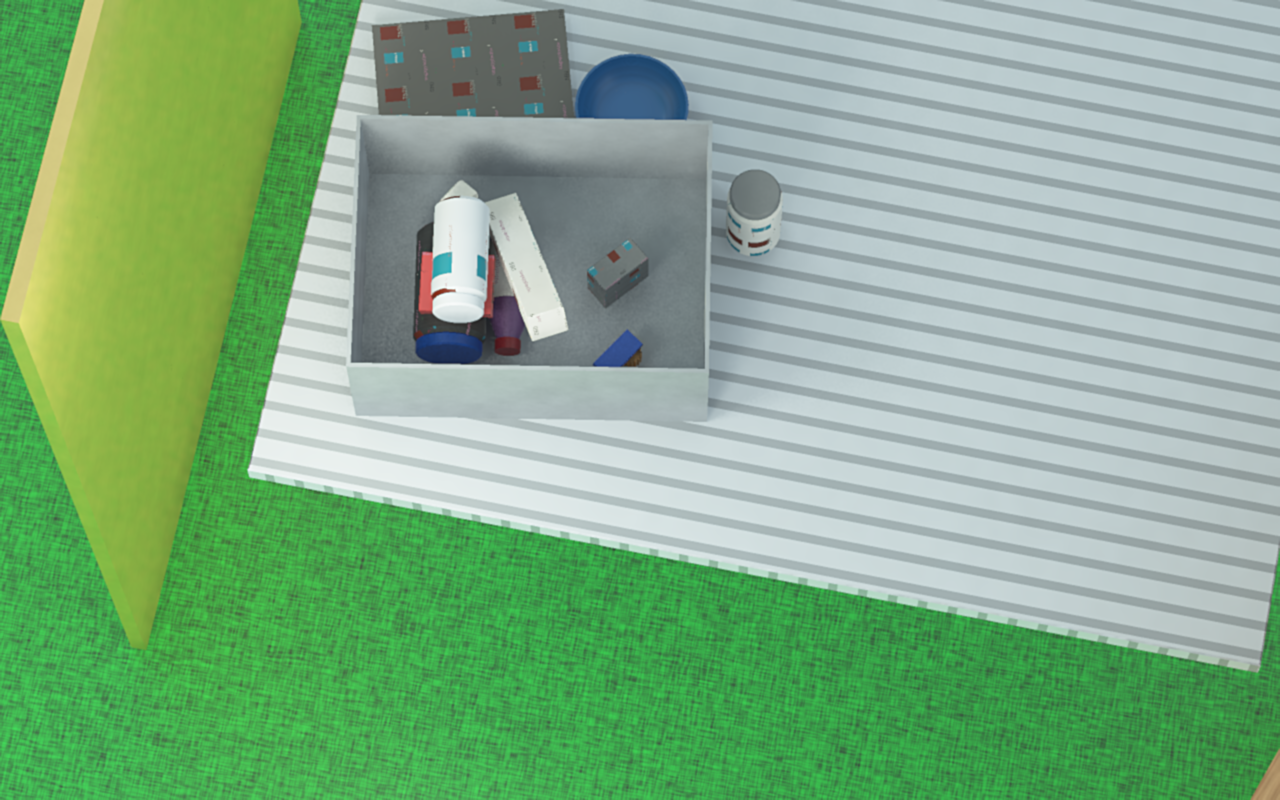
the jar at <754, 212> depth from viewpoint: 509 cm
closer one (point <156, 791>, the box at <525, 268>): the box at <525, 268>
nearer of point <501, 673> and point <1187, 550>: point <1187, 550>
distance from the jar at <754, 212> to the block at <619, 351>: 22 cm
